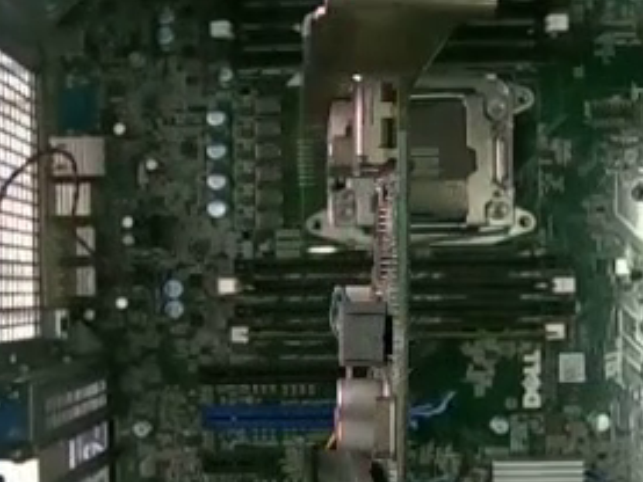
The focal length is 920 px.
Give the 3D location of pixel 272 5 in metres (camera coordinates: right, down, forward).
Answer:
(-0.022, -0.106, 0.426)

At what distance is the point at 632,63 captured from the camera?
42.2cm

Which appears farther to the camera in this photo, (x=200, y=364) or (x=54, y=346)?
(x=200, y=364)

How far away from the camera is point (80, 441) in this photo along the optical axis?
0.372 metres

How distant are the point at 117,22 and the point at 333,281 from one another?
15.7cm

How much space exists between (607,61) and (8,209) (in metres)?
0.268

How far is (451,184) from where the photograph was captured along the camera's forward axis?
41.9 cm

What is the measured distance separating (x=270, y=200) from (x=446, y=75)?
0.099 metres

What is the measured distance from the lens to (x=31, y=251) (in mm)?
376

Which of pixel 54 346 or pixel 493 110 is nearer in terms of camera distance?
pixel 54 346

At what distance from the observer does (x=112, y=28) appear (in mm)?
432

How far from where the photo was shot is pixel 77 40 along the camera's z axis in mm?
408

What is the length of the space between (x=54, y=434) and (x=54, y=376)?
25mm

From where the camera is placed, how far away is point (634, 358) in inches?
16.30

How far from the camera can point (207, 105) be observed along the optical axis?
0.428 meters

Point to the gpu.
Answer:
(365, 218)

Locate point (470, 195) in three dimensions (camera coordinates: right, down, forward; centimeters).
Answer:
(6.7, -2.0, 41.5)
